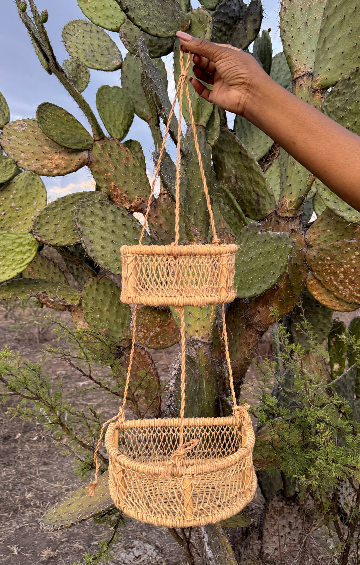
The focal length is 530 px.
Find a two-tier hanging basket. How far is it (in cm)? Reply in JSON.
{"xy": [181, 446], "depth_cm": 85.1}
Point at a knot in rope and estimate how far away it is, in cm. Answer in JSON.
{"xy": [180, 455], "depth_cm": 83.0}
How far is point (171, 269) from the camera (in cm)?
84.9
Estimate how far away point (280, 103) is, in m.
0.731
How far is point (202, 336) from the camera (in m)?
1.264
